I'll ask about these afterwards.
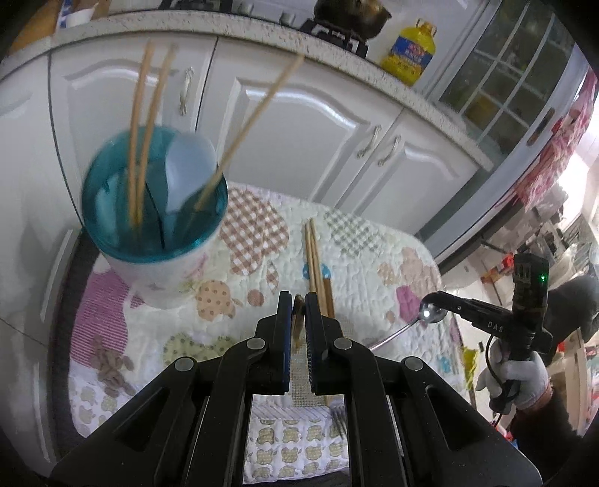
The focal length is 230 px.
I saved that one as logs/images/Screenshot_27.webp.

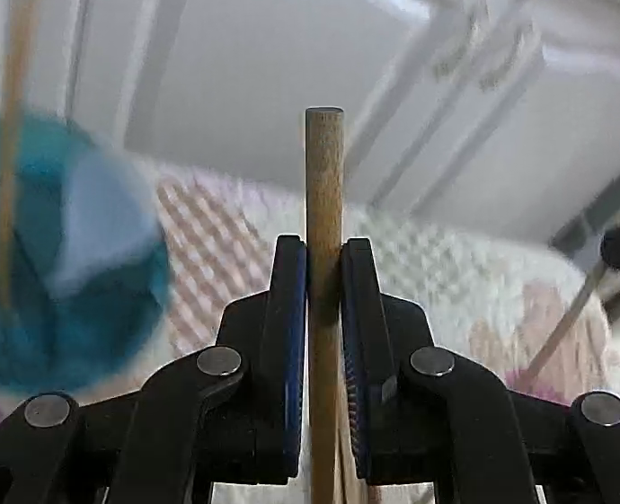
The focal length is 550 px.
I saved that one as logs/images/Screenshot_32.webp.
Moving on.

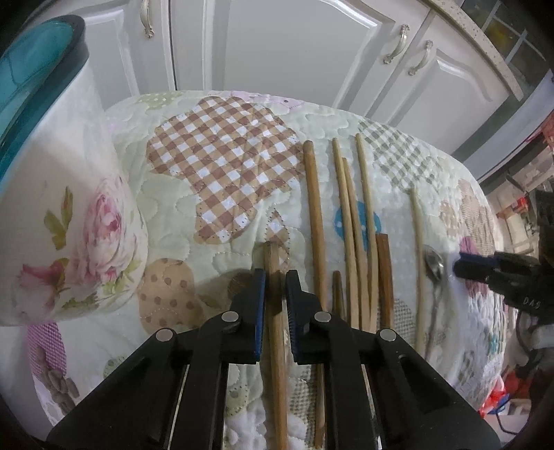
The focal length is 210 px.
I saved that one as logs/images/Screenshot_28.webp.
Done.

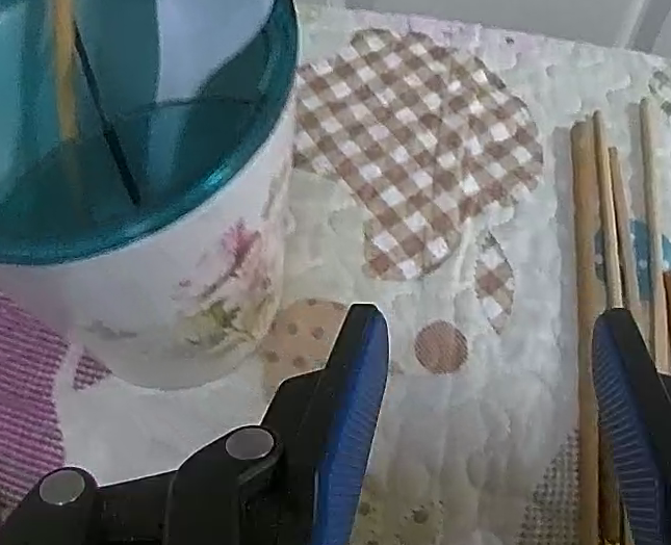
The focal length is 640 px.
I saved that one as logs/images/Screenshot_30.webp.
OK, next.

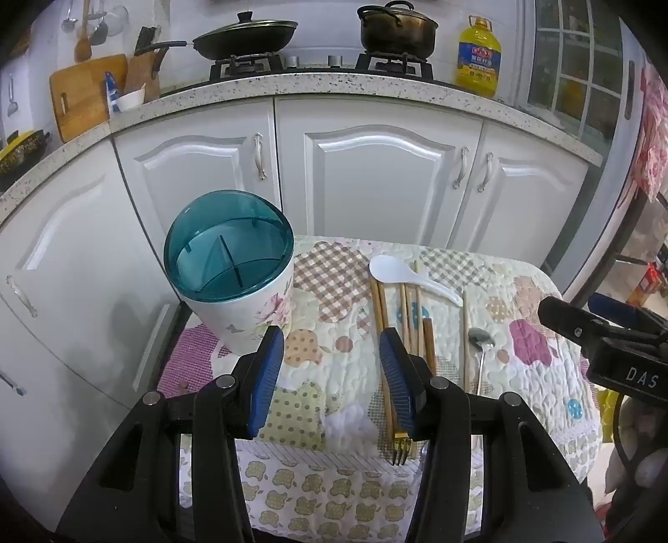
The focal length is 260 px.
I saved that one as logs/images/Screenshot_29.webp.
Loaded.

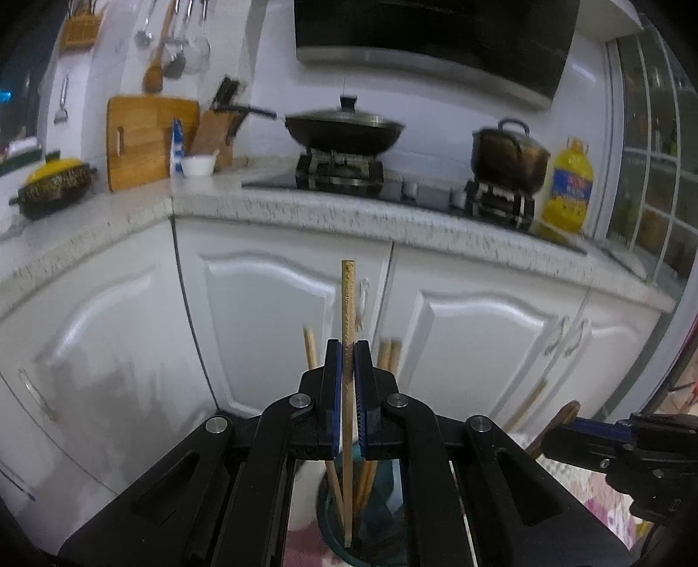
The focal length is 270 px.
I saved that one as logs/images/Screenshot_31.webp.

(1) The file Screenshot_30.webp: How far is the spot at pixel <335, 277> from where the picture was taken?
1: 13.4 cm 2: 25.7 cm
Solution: 2
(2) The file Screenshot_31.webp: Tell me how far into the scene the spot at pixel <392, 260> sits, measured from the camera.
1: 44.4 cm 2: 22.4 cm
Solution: 1
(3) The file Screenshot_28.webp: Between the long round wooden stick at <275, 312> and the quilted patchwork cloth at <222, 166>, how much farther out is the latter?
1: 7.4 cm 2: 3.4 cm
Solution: 2
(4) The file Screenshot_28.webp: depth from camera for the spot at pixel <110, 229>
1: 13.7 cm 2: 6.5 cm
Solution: 2
